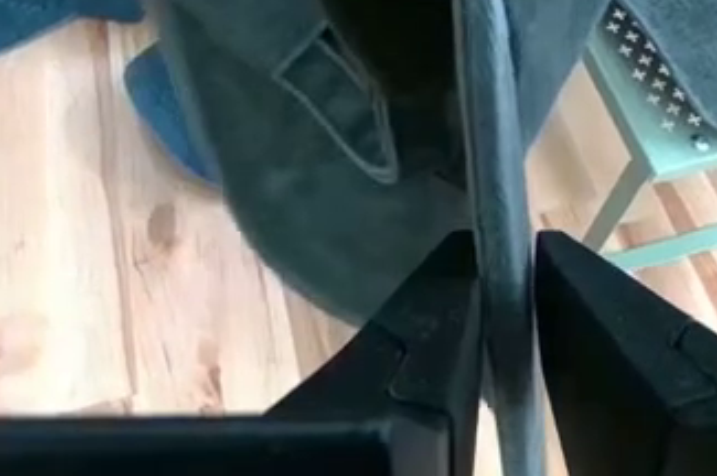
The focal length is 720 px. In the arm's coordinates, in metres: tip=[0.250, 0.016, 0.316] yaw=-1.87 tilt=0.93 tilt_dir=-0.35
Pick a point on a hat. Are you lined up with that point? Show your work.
Hat: pixel (488, 214)
Spot straight below the gripper: (518, 256)
Error right in the picture ≈ -0.007 m
Error up in the picture ≈ -0.002 m
Picture right, in the arm's axes = (cos(yaw), sin(yaw)) = (cos(-1.87), sin(-1.87)) = (-0.295, -0.956)
Picture up, in the arm's axes = (-sin(yaw), cos(yaw)) = (0.956, -0.295)
Move = error right × picture right + error up × picture up = -0.007 × (-0.295, -0.956) + (-0.002) × (0.956, -0.295) = (0.000, 0.007) m
Goal = tip + move = (0.250, 0.016) + (0.000, 0.007) = (0.250, 0.023) m
Length of the move = √(0.000² + 0.007²) = 0.007 m
Lined up (within 0.02 m)? 0.007 < 0.02, so yes
